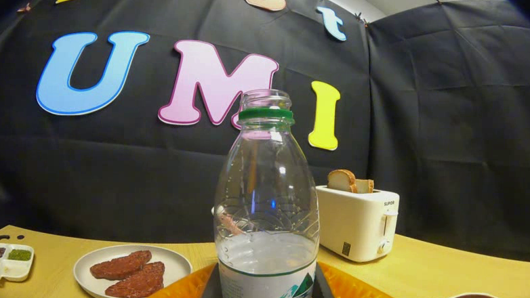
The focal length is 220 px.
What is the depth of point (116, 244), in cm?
39.9
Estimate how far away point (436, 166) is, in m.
0.75
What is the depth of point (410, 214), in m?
0.82
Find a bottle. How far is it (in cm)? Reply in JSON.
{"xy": [266, 205], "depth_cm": 10.1}
